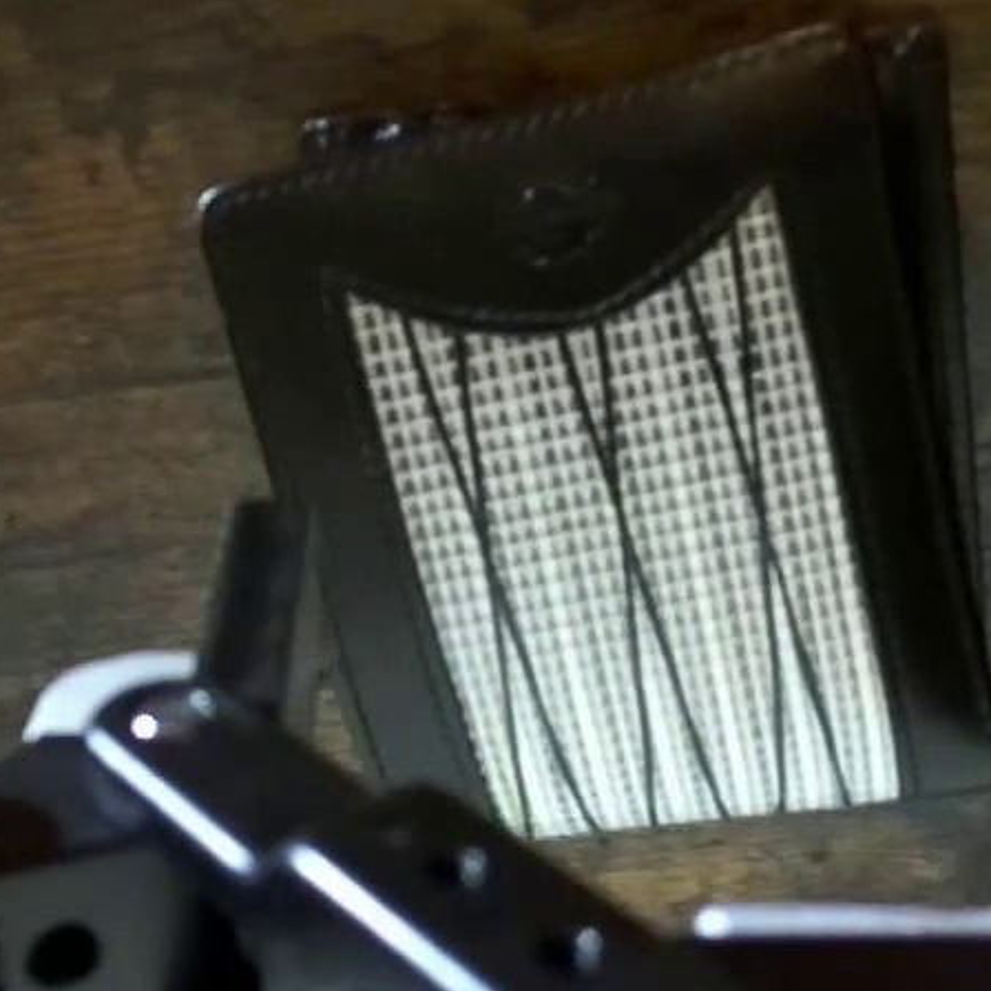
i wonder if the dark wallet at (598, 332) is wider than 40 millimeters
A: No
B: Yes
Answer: B
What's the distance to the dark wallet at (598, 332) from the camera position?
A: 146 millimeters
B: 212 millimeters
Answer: B
